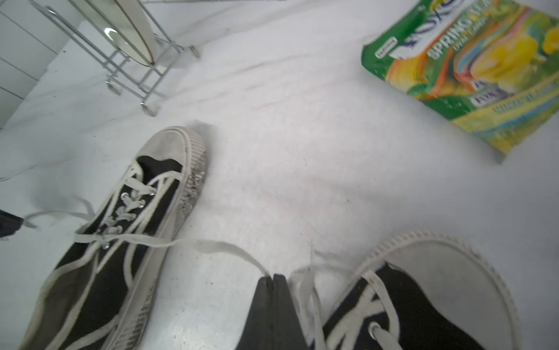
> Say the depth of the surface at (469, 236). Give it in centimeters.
15.9 cm
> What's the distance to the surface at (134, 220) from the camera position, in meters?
0.197 m
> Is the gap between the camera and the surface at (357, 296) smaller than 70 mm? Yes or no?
no
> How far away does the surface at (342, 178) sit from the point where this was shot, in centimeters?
20.1 cm
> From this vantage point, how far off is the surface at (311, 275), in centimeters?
18.0 cm
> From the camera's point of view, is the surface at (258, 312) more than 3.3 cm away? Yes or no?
yes
